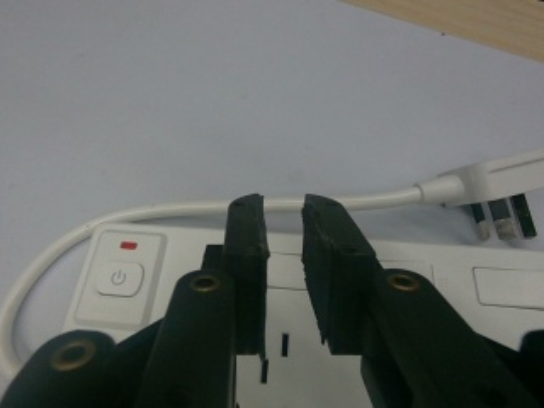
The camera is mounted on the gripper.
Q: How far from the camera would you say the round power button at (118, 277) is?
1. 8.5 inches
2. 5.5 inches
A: 2
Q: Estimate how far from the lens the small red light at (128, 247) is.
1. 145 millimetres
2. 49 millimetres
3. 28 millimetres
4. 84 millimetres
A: 1
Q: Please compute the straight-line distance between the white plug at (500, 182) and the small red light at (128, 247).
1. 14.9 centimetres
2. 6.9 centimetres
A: 1
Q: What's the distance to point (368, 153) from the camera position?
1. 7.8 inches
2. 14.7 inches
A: 1
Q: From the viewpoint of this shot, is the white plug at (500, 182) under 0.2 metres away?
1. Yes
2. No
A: 1
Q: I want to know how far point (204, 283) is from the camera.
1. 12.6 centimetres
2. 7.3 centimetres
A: 2
